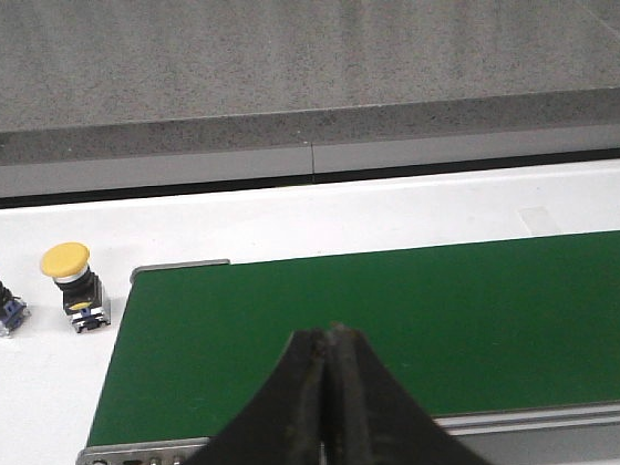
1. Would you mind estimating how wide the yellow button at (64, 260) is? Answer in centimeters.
3.6 centimeters
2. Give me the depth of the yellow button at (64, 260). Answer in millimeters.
441 millimeters
